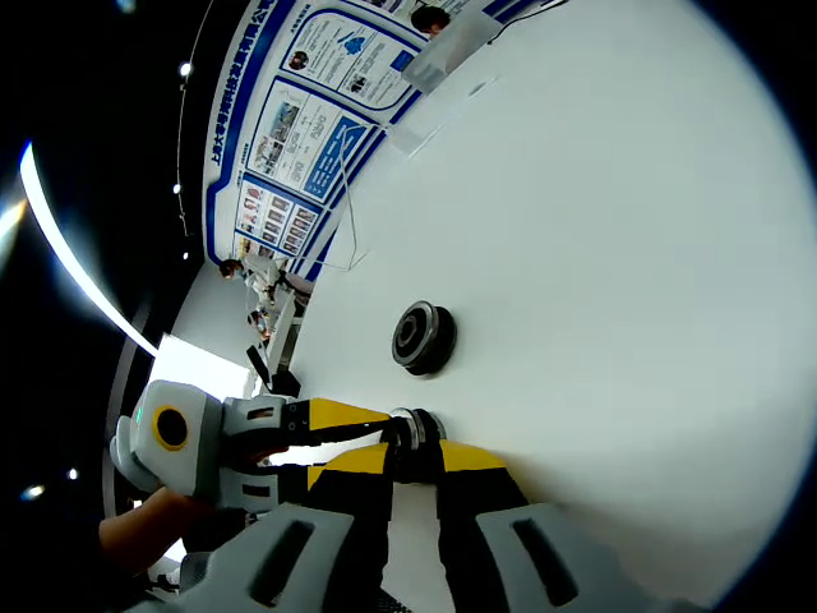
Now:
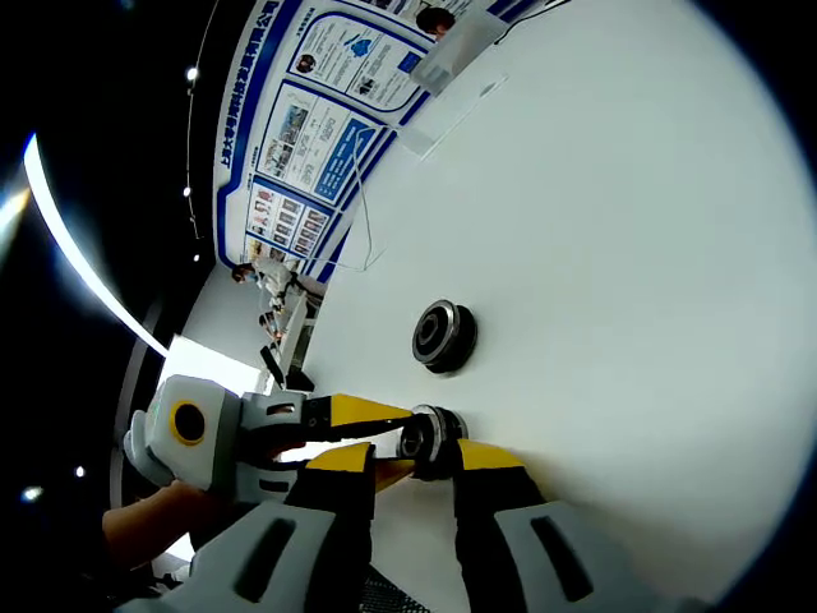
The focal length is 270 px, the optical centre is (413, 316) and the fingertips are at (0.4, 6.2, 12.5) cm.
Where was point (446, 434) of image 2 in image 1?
[425, 437]
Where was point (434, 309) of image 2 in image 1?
[413, 311]
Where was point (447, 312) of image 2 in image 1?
[426, 313]
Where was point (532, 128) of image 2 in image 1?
[520, 128]
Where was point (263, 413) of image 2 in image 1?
[244, 417]
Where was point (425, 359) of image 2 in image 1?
[404, 361]
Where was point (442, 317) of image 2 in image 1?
[421, 318]
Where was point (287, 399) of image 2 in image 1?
[268, 403]
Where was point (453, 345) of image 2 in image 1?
[432, 347]
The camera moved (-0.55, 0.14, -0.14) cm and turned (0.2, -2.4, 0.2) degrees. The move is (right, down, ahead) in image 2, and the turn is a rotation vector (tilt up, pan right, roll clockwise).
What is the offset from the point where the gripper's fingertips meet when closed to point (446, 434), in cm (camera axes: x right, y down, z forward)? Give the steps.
Same point in image 1: (425, 437)
Lens distortion: too large to triangulate
Estimated depth ≈ 12.1 cm
Right of the camera ≈ 1.6 cm
Down from the camera ≈ 5.7 cm
From the fingertips = (right, down, depth) - fingertips = (1.6, 5.7, 12.1) - (0.4, 6.2, 12.5) = (1.2, -0.5, -0.4) cm
Between the fingers? yes
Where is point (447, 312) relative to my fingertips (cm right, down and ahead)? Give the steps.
Same point in image 1: (426, 313)
Lens distortion: small
Corrected for the turn = (426, 313) rotated by (-0.2, 2.4, -0.2) degrees = (437, 314)
Parallax in x = 437 - 447 = -10 px
Pixels from centre = 437 - 413 = 24 px
Depth = (focal length · move right - pixels from centre · move ahead) / parallax = (270 · (-0.55) - 24 · (-0.14)) / (-10) = (-148.5 - (-3.36)) / (-10) = -145.14 / (-10) = 14.5 cm
Right of the camera = (x - centre x) · depth / focal length = (447 - 413) · 14.5 / 270 = 1.8 cm
Down from the camera = (y - centre y) · depth / focal length = (312 - 316) · 14.5 / 270 = -0.2 cm
From the fingertips = (right, down, depth) - fingertips = (1.8, -0.2, 14.5) - (0.4, 6.2, 12.5) = (1.4, -6.4, 2.0) cm
Between the fingers? no
